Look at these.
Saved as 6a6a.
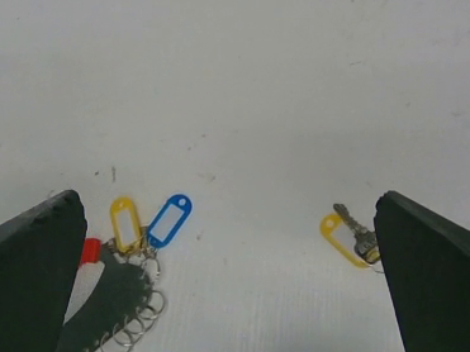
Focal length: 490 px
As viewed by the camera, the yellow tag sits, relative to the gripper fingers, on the left.
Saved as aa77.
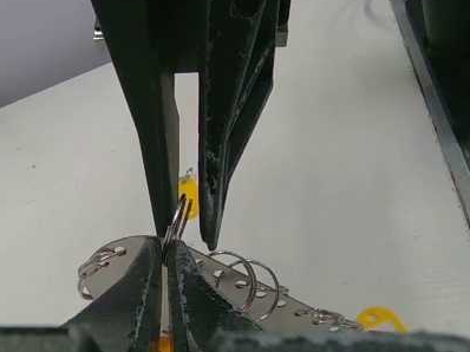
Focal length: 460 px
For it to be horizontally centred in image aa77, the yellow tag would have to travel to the left.
